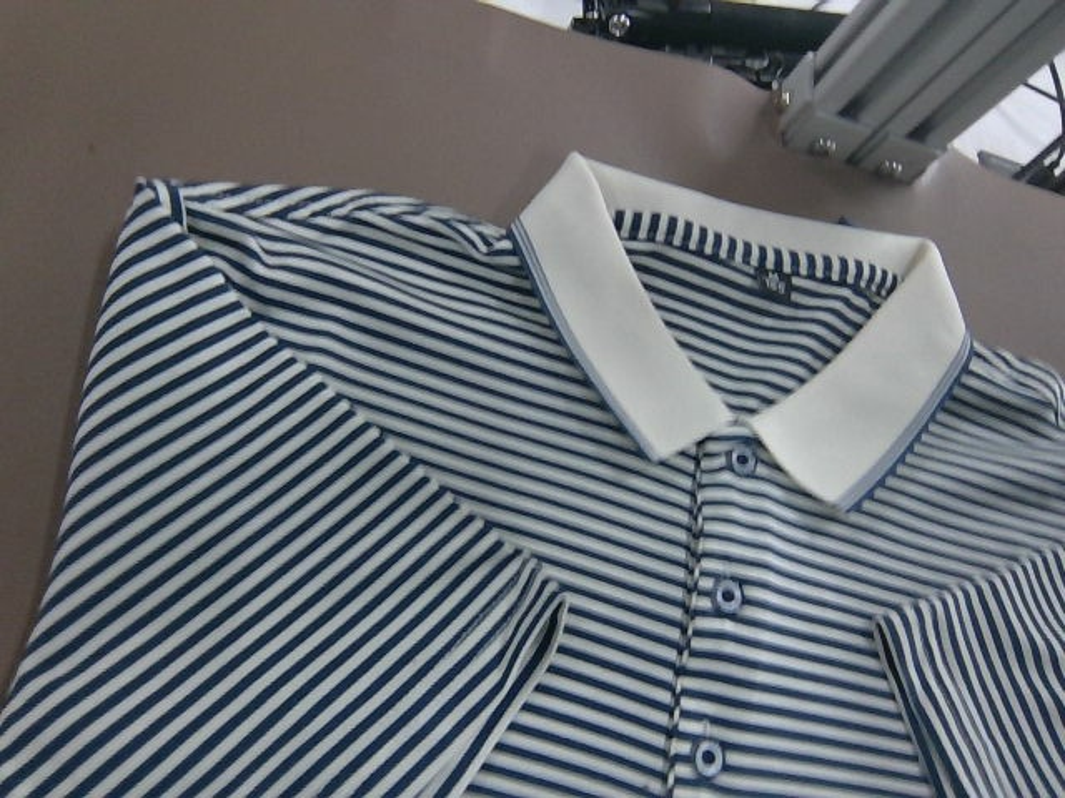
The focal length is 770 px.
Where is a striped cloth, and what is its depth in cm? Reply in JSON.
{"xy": [649, 489], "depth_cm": 26.5}
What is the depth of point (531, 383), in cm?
26.7
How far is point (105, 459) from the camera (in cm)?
21.7
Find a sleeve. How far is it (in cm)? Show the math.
Position in the image: (278, 615)
Opposite edges: (67, 489), (564, 612)
Apparent size = sqrt((564 - 67)**2 + (612 - 489)**2) = 512 px
Real size ~ 14.6 cm
Distance from the camera = focal length * real size / apparent size = 770 * 14.6 / 512 = 22.0 cm
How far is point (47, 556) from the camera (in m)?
0.213
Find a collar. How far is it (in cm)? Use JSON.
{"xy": [841, 431], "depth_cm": 28.5}
